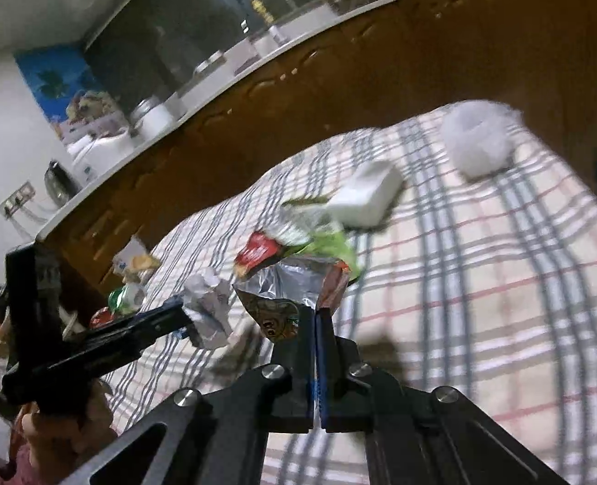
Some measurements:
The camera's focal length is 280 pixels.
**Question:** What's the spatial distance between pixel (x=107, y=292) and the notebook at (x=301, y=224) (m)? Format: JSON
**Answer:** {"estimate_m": null}

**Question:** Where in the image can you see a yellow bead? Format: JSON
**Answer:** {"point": null}

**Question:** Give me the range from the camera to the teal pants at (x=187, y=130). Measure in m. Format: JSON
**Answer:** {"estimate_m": null}

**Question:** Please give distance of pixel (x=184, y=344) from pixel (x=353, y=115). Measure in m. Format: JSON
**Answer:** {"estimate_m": 1.448}

